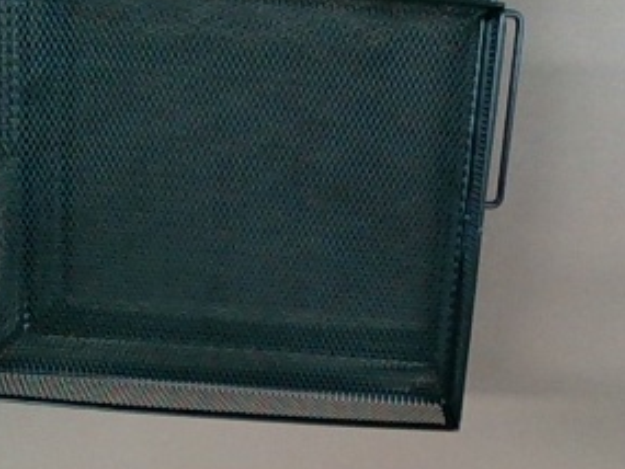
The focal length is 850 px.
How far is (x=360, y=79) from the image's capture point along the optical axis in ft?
1.689

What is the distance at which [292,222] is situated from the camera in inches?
20.76

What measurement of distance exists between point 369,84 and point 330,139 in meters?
0.041

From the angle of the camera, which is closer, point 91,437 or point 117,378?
point 117,378

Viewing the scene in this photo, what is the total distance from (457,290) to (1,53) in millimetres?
253

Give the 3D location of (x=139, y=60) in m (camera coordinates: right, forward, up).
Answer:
(-0.100, 0.506, 0.101)

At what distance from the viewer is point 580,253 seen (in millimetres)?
531

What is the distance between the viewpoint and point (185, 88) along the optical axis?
512 millimetres

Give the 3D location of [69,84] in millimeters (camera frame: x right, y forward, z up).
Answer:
(-137, 491, 85)

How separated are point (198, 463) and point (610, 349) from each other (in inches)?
11.18

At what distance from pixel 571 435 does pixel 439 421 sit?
191 mm

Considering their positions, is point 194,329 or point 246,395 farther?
point 194,329

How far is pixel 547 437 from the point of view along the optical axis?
55.5cm

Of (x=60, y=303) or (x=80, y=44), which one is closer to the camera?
(x=80, y=44)

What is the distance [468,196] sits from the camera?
0.396 m

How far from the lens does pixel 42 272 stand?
1.674 feet

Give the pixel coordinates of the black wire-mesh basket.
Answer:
(213, 88)

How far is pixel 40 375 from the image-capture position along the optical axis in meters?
0.419
